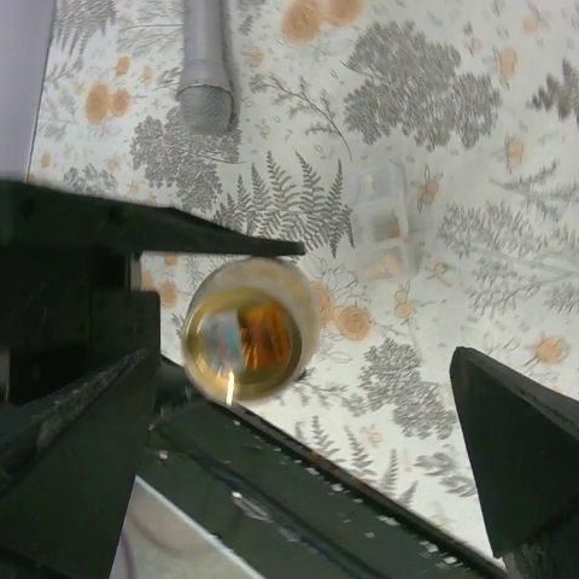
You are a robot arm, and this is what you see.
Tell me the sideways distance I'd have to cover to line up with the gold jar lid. Left: 0.019 meters.
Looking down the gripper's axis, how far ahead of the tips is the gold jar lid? About 0.014 meters.
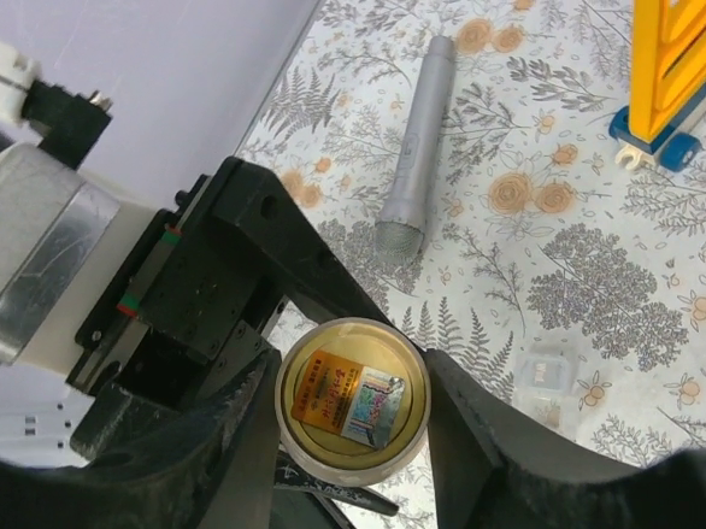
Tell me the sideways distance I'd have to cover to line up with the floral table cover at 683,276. Right: 0.239 meters.
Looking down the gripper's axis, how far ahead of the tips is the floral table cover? About 0.170 meters.
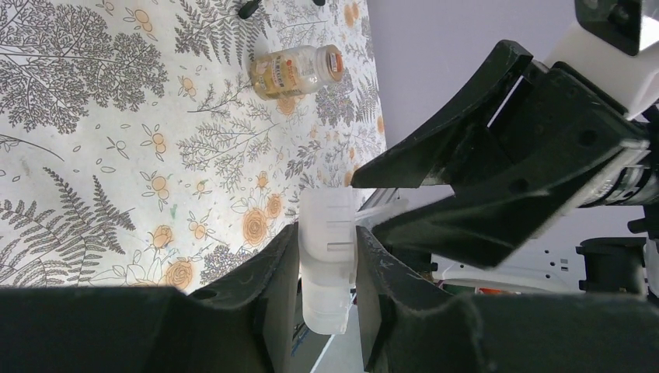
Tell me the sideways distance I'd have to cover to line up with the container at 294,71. Left: 0.037 meters.
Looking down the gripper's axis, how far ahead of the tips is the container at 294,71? About 0.237 meters.
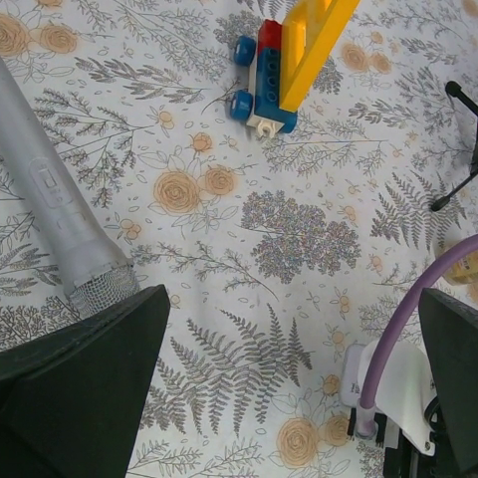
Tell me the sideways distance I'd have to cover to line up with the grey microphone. Left: 0.133 meters.
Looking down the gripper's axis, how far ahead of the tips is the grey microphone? About 0.089 meters.
